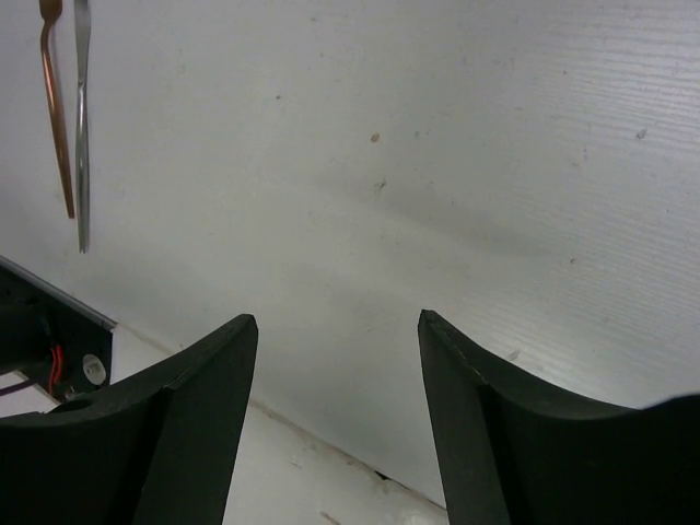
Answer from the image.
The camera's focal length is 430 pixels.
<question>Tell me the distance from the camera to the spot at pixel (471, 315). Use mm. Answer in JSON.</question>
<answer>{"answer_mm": 241}</answer>
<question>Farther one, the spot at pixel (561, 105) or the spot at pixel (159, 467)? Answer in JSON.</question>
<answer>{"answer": "spot at pixel (561, 105)"}</answer>
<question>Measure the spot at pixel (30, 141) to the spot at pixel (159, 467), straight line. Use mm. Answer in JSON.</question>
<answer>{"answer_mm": 422}</answer>
